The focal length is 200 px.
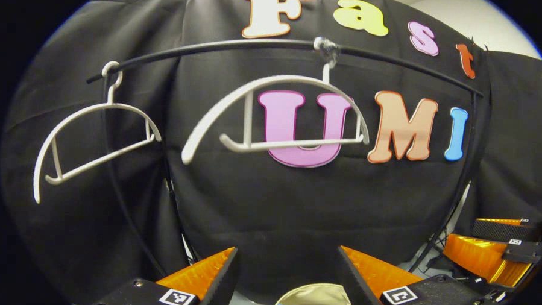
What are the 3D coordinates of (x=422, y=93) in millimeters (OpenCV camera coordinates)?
(558, -268, 526)

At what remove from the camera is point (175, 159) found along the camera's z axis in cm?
61.4

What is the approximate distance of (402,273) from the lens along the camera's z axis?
74mm

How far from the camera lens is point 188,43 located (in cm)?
55.0

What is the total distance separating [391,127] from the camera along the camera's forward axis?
55.3 cm

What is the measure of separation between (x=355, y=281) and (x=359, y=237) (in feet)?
2.531

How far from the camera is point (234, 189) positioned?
63.9 centimetres

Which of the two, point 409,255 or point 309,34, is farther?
point 409,255

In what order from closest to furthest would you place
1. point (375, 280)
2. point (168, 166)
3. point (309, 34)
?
point (375, 280), point (309, 34), point (168, 166)

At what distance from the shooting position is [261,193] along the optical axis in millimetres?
644

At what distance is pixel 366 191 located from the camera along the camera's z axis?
641 millimetres

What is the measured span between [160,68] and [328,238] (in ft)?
3.101

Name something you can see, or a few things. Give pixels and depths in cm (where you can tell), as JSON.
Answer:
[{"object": "black rail", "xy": [237, 44], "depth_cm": 23.6}, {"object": "round cream laundry hamper", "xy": [322, 294]}]

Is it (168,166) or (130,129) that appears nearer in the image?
(130,129)

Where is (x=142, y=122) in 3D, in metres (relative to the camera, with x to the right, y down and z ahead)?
(-0.391, -0.110, 0.487)

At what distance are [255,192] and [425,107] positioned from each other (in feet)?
2.375

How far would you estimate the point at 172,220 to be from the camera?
61.6 centimetres

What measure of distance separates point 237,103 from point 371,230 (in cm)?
78.7
